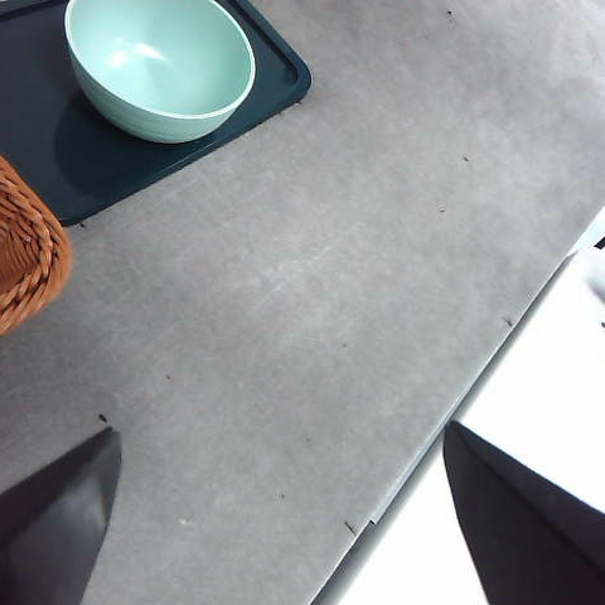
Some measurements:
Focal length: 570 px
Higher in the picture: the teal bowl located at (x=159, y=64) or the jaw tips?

The teal bowl located at (x=159, y=64) is higher in the picture.

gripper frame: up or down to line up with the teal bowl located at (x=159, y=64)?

It's up in the gripper's frame.

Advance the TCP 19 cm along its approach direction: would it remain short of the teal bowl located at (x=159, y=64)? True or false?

True

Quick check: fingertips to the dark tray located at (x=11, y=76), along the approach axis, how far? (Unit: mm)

306 mm ahead.

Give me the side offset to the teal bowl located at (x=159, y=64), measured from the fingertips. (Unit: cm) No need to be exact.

Around 9 cm left.

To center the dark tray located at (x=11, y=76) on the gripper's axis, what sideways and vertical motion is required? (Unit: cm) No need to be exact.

It's 18 cm left and 8 cm up.

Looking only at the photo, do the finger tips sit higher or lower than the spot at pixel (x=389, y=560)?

In the photo, the finger tips appear higher than the spot at pixel (x=389, y=560).

